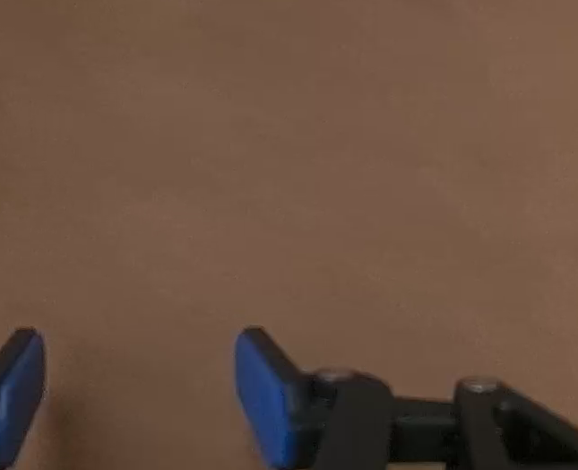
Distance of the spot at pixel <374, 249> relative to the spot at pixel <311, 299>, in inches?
1.2 in
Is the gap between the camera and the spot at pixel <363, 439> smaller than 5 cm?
no
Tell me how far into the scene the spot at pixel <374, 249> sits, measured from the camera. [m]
0.227 m
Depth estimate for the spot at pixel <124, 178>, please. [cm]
21.3 cm
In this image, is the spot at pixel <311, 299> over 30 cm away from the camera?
no
